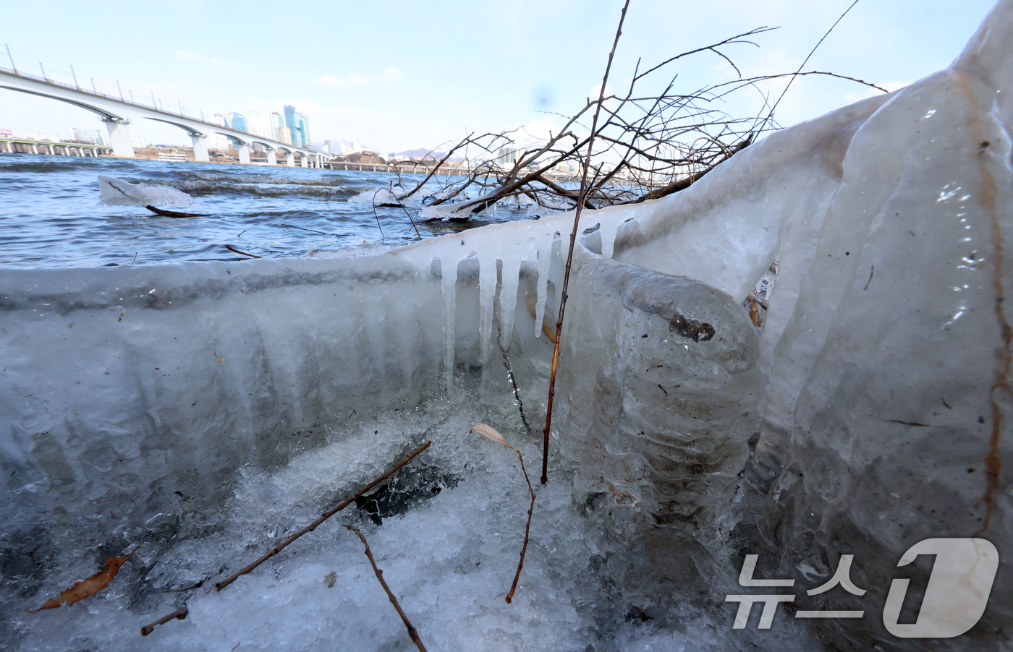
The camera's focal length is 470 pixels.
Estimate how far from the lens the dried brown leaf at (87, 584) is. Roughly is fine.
0.31 m
